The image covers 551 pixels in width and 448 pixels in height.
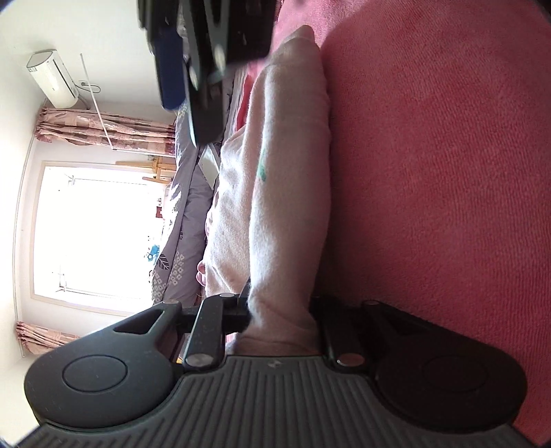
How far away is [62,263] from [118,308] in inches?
39.92

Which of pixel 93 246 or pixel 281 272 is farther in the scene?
pixel 93 246

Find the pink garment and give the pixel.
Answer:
[289,179]

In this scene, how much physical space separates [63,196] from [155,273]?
2734 mm

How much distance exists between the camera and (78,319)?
189.0 centimetres

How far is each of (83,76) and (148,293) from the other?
2.585 metres

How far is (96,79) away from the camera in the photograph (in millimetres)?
1705

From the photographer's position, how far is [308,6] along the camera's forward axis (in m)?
0.182

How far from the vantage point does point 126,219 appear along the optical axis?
2775 millimetres

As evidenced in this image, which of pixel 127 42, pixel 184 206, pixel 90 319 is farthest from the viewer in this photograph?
pixel 90 319

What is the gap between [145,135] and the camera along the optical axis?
6.639 ft

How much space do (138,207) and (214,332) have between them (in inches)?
126.80

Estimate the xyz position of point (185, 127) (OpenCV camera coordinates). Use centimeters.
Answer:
(-37.3, -39.3, 95.2)

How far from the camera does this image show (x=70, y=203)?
2459 millimetres

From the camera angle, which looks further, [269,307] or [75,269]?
[75,269]

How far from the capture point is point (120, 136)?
6.563ft

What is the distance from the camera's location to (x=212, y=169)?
2.739 ft

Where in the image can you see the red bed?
[430, 172]

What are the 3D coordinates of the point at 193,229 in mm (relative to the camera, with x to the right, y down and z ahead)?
(-305, 20, 912)
